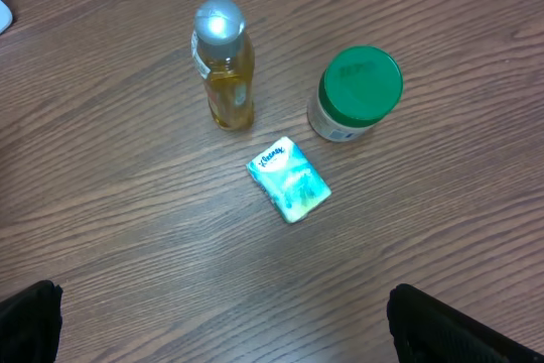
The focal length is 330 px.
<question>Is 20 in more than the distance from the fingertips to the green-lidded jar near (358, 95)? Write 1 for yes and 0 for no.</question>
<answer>1</answer>
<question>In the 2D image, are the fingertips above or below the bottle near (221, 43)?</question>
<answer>In the 2D image, the fingertips are below the bottle near (221, 43).</answer>
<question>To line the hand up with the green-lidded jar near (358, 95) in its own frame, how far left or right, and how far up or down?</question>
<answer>Move 10.2 cm right and 2.3 cm up.</answer>
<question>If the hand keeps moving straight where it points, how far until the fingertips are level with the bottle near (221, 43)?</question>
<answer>Around 14.8 cm forward.</answer>
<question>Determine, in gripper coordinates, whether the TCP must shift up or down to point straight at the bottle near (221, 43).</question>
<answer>Move up.</answer>
